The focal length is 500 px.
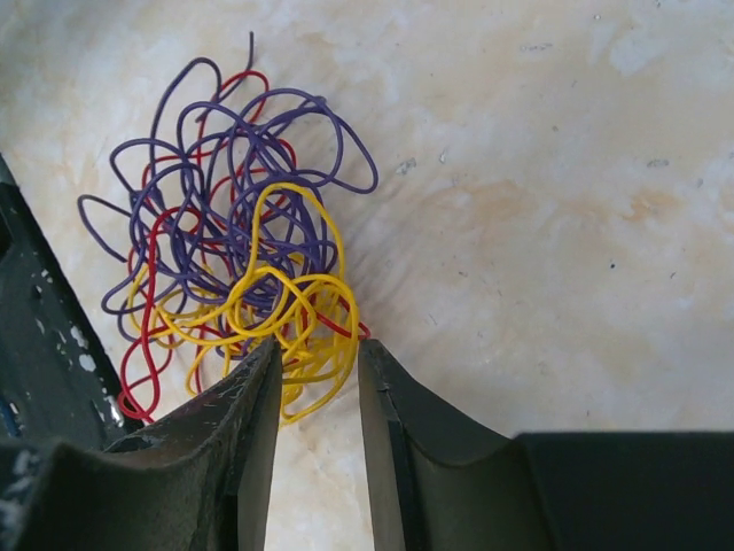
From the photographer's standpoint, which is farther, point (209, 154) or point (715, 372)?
point (209, 154)

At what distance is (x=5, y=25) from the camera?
0.328 metres

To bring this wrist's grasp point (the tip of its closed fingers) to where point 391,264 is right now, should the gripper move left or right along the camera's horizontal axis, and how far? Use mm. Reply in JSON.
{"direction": "right", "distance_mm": 23}

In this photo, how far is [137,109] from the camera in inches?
10.36

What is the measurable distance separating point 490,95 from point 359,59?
0.062 metres

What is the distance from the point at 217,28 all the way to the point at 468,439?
25.1 cm

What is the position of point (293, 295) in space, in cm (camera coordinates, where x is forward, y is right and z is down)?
(17.9, -2.7, 0.7)

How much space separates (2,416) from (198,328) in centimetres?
14.4

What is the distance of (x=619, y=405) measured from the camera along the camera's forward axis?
6.23 inches

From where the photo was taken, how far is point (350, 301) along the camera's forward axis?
0.169 m

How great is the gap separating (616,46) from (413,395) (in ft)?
0.503

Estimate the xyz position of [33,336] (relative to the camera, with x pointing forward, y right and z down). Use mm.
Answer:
(257, -182, 33)

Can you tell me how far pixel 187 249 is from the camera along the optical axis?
0.660 ft

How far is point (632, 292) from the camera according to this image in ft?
0.534

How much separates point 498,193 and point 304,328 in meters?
0.086

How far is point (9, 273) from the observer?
0.898 ft

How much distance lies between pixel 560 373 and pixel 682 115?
0.306 feet

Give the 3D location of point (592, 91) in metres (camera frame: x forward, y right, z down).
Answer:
(0.179, 0.079, -0.065)

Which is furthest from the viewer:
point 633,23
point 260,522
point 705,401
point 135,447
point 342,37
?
point 342,37

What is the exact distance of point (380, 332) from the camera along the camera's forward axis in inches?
7.49

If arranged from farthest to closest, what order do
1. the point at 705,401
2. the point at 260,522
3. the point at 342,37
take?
the point at 342,37, the point at 705,401, the point at 260,522

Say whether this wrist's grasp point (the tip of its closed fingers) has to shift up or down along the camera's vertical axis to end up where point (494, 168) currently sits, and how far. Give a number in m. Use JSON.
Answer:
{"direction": "up", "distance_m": 0.061}

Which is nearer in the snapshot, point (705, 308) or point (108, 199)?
point (705, 308)

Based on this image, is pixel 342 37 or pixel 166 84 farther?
pixel 166 84

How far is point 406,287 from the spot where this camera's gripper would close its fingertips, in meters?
0.053

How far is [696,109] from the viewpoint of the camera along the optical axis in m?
0.166

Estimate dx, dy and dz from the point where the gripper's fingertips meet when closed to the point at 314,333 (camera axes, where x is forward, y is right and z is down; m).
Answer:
(0.037, -0.006, 0.000)
